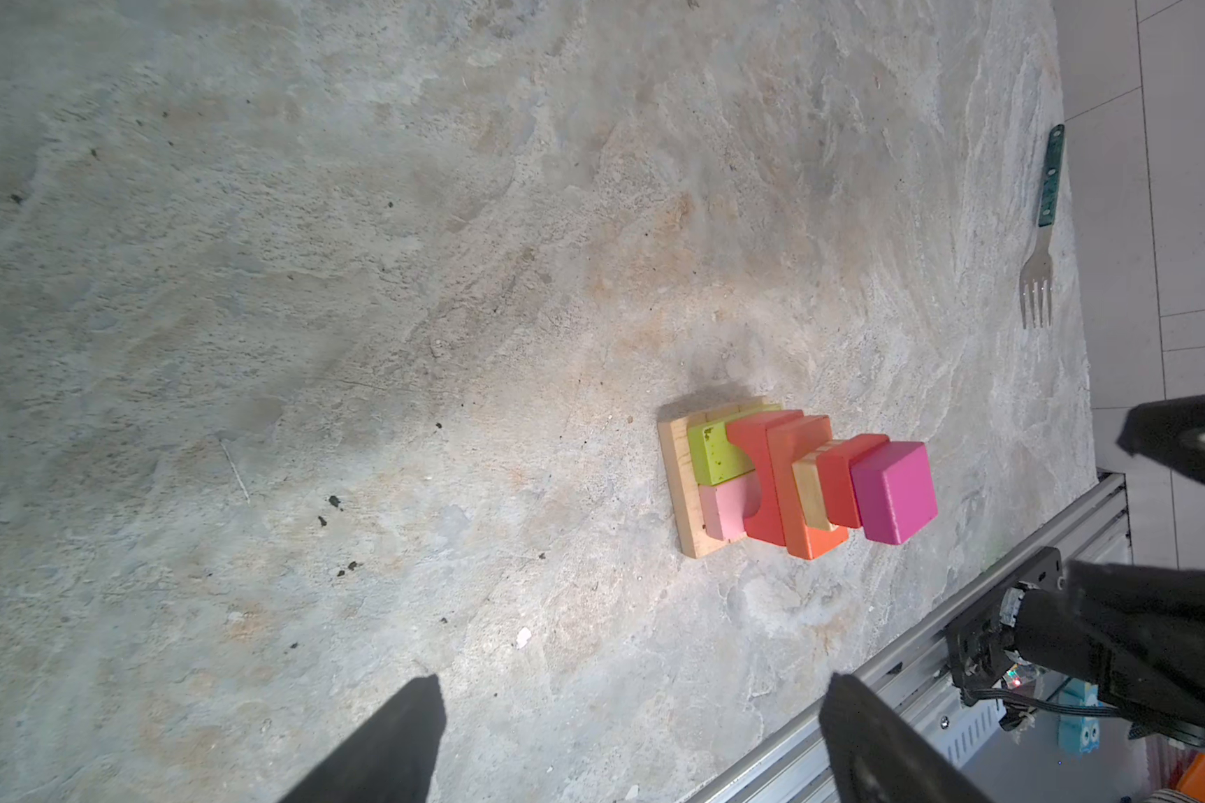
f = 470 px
Prompt: Sweeping a vertical line from the image's left edge toward its right, would it reach the dark handle before the pink brick seen at [729, 501]?
Response: no

Prompt: Suppose another picture is butted against this photo's left edge. Is the dark handle nearer that shared border than the opposite edge?
Response: no

Prompt: To put the magenta cube seen at [892, 475] dead centre, is aiming the camera a bit more to the right the correct fix?
Response: yes

Prompt: If a background remover erased everything farther away than the nearer of the dark handle and the magenta cube seen at [892, 475], would the dark handle survive?
Response: no

Prompt: Would it be incorrect to say the dark handle sits farther from the lens than the pink brick seen at [729, 501]?
Response: no

